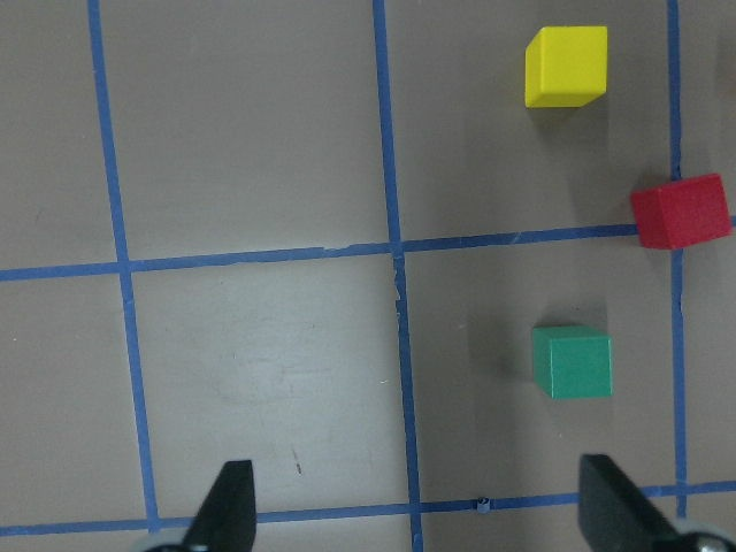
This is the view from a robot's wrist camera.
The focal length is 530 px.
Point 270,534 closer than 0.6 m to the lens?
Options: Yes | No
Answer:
Yes
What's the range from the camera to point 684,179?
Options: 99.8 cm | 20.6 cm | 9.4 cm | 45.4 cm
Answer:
45.4 cm
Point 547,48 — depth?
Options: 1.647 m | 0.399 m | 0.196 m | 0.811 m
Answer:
0.399 m
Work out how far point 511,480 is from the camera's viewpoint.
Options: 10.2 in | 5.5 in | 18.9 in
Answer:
18.9 in
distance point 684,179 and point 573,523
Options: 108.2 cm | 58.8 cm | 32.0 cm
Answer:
32.0 cm
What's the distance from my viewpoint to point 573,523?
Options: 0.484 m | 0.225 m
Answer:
0.484 m
